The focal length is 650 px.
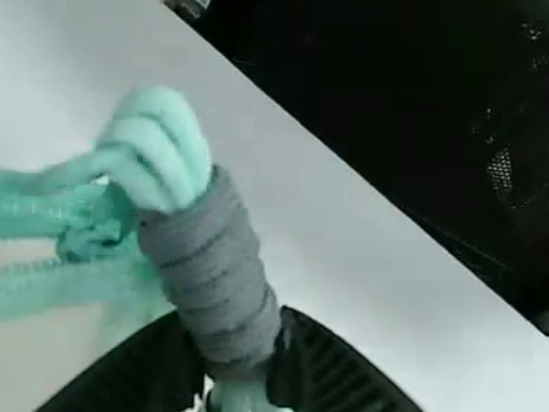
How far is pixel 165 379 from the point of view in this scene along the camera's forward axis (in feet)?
0.360

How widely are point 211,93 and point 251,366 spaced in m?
0.327

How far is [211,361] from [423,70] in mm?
385

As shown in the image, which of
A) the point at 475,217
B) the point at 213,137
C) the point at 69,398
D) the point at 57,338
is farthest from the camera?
the point at 475,217

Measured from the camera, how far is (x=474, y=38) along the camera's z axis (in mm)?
429

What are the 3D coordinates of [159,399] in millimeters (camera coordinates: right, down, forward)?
(-18, 31, 104)

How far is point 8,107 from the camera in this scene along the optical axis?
363mm

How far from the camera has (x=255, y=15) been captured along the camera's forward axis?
572mm

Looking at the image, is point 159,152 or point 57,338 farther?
point 57,338

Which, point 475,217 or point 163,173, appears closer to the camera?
point 163,173

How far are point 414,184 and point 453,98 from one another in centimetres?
9.0

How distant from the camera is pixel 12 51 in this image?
38.5 cm

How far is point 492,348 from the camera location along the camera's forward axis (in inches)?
16.27

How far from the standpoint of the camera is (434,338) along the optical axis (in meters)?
0.399

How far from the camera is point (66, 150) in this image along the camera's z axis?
363 mm

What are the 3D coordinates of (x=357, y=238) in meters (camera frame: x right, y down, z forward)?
(0.053, 0.020, 0.416)

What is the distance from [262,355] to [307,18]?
0.440m
